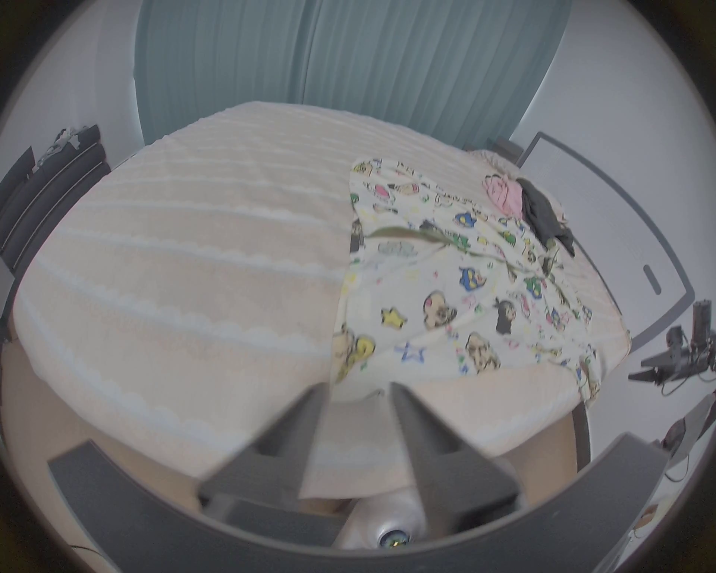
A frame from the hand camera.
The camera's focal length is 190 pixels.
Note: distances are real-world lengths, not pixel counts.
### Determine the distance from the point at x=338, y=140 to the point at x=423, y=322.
54.7 cm.

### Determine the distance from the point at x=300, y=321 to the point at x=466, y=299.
18.5 cm.

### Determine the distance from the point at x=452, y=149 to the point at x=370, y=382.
125.9 cm.

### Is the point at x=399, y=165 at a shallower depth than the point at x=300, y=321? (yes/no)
No.

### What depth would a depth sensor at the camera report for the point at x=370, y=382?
13.7 cm.

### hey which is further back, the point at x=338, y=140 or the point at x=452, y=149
The point at x=452, y=149.

